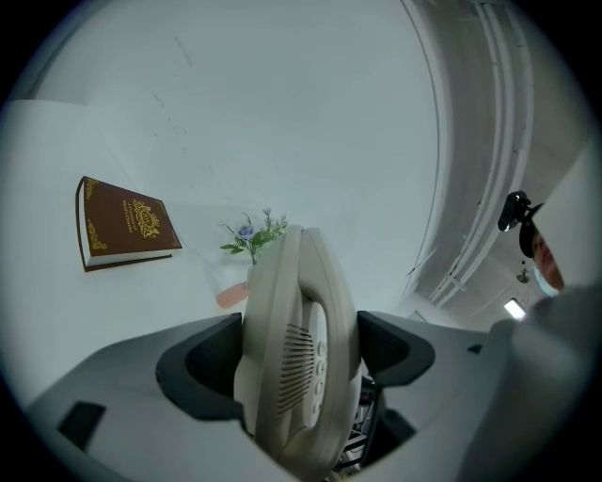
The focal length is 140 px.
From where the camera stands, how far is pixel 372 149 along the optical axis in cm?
44.7

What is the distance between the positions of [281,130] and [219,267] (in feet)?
1.587

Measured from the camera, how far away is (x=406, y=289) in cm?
170.4

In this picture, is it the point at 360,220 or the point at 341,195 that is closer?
the point at 341,195

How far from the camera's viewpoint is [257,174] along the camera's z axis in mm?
367

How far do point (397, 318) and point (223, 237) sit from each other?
468 mm

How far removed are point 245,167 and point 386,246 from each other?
2.887 feet

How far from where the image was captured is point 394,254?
943 millimetres

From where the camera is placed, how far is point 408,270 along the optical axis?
4.272 feet

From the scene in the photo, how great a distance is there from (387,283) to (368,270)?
51.6 cm

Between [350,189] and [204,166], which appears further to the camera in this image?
[350,189]

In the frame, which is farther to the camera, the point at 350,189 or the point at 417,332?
the point at 350,189

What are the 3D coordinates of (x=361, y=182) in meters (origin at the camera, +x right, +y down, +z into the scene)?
(0.246, -0.237, 0.507)

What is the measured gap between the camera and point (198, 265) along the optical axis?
387 mm

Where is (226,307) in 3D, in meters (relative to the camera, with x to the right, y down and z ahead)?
(-0.225, 0.202, 0.391)

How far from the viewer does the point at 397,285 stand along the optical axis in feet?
4.564

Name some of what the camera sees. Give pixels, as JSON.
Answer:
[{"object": "telephone", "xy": [295, 358]}]

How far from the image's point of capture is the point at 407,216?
2.505 feet
